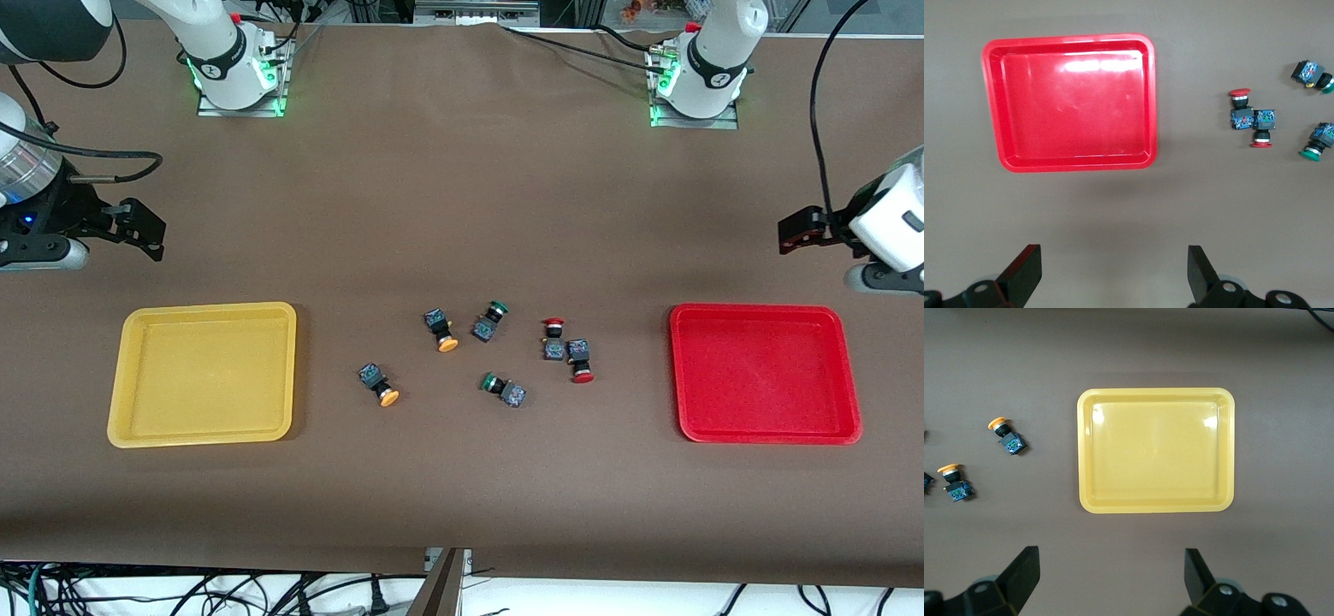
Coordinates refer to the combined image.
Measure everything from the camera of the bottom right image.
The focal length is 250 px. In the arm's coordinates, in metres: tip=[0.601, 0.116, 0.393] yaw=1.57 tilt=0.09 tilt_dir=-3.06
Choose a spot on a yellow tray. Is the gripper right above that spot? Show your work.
Yellow tray: pixel (1154, 393)
Going straight down, the gripper lands at: (1125, 485)
Gap right in the picture ≈ 0.065 m
Gap up in the picture ≈ 0.197 m
Picture right, in the arm's axes = (cos(yaw), sin(yaw)) = (cos(1.57), sin(1.57)) = (0.001, 1.000)
Picture up, in the arm's axes = (-sin(yaw), cos(yaw)) = (-1.000, 0.001)
Move = gap right × picture right + gap up × picture up = 0.065 × (0.001, 1.000) + 0.197 × (-1.000, 0.001) = (-0.197, 0.065) m
New position = tip + move = (0.601, 0.116) + (-0.197, 0.065) = (0.404, 0.181) m
Length of the move = √((-0.197)² + 0.065²) = 0.207 m
Lined up (within 0.02 m)? 0.207 ≥ 0.02, so no
